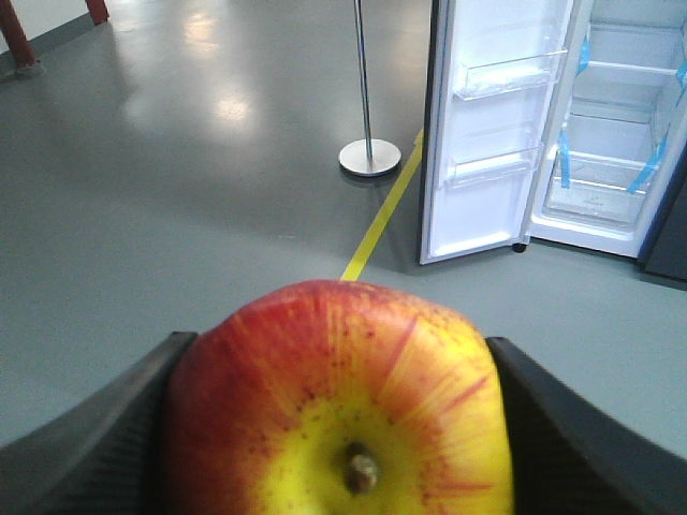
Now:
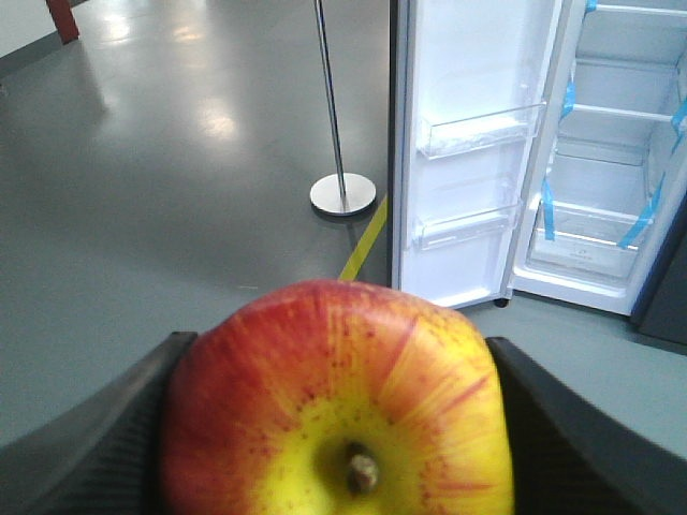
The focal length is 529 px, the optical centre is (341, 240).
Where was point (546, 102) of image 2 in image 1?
[567, 51]
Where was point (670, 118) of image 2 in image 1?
[675, 72]
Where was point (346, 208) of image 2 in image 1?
[373, 169]
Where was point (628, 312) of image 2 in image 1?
[635, 254]
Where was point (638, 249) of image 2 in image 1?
[645, 194]
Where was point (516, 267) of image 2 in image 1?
[534, 215]
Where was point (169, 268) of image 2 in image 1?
[212, 220]
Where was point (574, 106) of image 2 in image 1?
[589, 63]
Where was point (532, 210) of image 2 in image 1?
[550, 160]
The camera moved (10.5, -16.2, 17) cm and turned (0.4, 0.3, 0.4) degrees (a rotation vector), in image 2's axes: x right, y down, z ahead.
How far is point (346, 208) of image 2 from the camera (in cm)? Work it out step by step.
Same point in image 1: (373, 169)
Lens distortion: small
With the camera's turn undone = (373, 169) rotated by (-0.4, -0.3, -0.4) degrees = (370, 173)
Shift in y = 173 - 208 = -35 px
Pixels from centre = 173 - 240 = -67 px
Depth = (focal length * move down - pixels from centre * move ahead) / shift = (529 * (-16.2) - (-67) * 17) / (-35) = (-8569.8 - (-1139)) / (-35) = -7430.8 / (-35) = 212.3 cm
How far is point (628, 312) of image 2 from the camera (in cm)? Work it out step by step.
Same point in image 1: (635, 254)
Lens distortion: small
With the camera's turn undone = (635, 254) rotated by (-0.4, -0.3, -0.4) degrees = (632, 256)
Shift in y = 256 - 312 = -56 px
Pixels from centre = 256 - 240 = 16 px
Depth = (focal length * move down - pixels from centre * move ahead) / shift = (529 * (-16.2) - 16 * 17) / (-56) = (-8569.8 - 272) / (-56) = -8841.8 / (-56) = 157.9 cm
